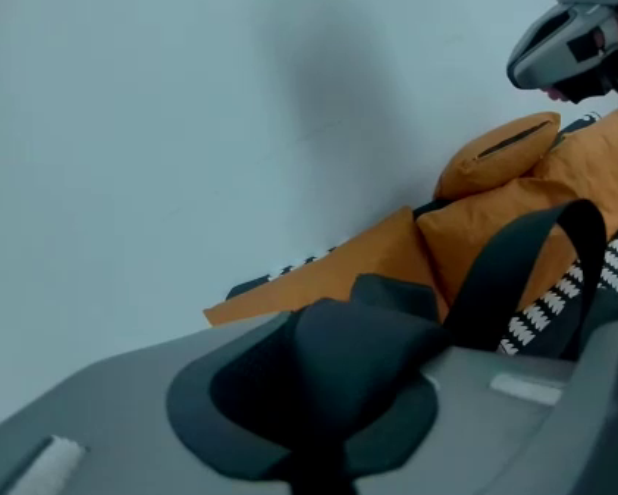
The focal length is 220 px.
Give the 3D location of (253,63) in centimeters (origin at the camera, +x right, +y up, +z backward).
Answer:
(-11.4, 37.0, -34.8)

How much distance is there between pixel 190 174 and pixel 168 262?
0.29 metres

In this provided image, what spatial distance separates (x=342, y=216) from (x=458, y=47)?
0.53m

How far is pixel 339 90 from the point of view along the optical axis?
39.4cm

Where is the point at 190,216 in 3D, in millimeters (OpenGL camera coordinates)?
(-304, 72, -520)

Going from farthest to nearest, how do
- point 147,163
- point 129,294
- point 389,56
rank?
point 129,294 > point 147,163 > point 389,56

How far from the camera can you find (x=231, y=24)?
0.967 ft

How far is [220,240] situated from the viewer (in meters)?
0.57

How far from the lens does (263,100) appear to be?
0.39 meters

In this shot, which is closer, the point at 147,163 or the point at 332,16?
the point at 332,16

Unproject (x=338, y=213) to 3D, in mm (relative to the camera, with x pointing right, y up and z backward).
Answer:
(75, 85, -555)

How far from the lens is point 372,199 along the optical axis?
21.30 inches

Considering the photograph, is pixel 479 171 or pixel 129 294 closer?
pixel 479 171

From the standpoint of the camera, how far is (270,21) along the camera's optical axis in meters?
0.30

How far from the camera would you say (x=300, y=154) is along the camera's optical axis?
0.47m

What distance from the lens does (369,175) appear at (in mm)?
506

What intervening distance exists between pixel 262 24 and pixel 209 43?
0.12 meters

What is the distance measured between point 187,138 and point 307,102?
282mm

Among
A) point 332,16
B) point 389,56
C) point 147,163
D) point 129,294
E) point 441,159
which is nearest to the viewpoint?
point 332,16

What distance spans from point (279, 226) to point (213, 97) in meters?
0.34

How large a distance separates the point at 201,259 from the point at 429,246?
0.58 metres

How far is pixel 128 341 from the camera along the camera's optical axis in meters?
0.79
